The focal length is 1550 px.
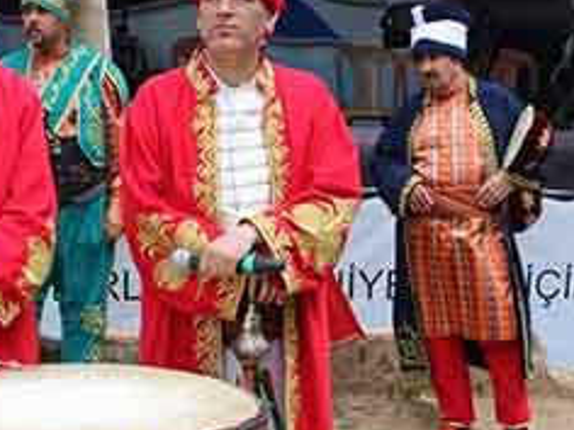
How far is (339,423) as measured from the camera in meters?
6.99

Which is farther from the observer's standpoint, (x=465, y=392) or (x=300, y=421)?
(x=465, y=392)

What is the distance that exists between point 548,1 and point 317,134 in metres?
8.31

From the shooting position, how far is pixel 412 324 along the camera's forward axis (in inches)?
267

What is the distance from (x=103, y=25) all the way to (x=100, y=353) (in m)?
1.34

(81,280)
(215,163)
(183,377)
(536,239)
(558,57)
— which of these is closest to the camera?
(183,377)

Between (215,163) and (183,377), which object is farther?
(215,163)

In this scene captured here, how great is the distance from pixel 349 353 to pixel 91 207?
2.00 metres

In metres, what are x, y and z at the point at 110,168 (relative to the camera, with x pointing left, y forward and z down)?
(0.66, 5.89, -0.17)

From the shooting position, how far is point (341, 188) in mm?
4021

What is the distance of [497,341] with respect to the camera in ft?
20.8

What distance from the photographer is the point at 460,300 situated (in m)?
6.36

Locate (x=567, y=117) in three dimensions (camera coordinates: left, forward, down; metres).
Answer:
(-2.12, 11.64, -0.73)

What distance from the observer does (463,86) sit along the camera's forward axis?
641 cm

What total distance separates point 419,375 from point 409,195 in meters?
1.22

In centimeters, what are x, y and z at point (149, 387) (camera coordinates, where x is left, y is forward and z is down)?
(27, 312, 35)

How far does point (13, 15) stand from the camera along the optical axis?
11700 millimetres

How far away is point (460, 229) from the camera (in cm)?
635

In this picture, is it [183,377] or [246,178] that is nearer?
[183,377]

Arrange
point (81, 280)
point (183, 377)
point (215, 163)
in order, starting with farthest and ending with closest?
point (81, 280) → point (215, 163) → point (183, 377)

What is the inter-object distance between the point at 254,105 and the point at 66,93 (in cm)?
188

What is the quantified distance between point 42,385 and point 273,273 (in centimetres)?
87

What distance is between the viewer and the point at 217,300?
387 centimetres
